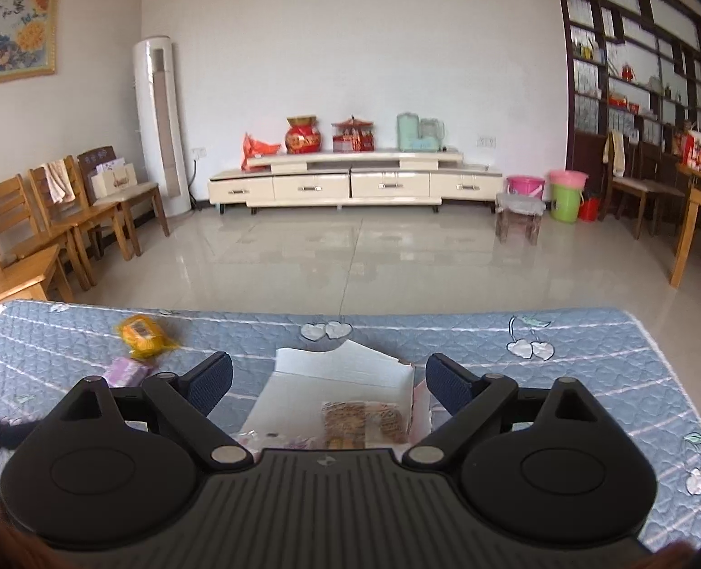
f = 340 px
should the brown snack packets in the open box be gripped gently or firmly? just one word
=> gently
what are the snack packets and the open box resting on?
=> a blue quilted cloth
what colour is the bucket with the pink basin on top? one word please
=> green
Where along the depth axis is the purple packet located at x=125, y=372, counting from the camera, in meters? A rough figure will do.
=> 0.3 m
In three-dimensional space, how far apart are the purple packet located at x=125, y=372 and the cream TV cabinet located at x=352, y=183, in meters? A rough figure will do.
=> 2.1 m
